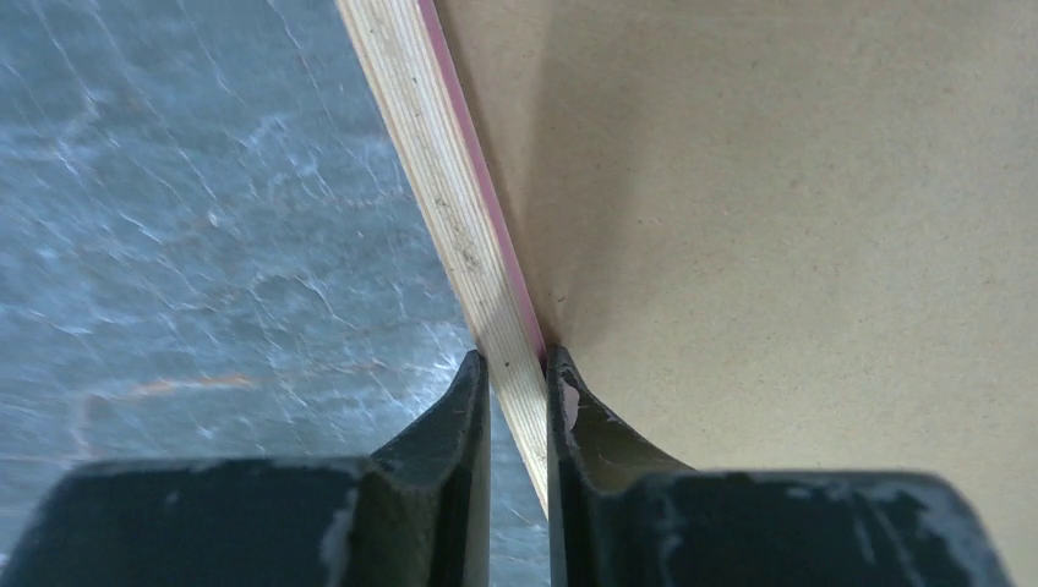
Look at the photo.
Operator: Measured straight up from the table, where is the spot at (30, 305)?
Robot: 0 mm
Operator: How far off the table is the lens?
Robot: 125 mm
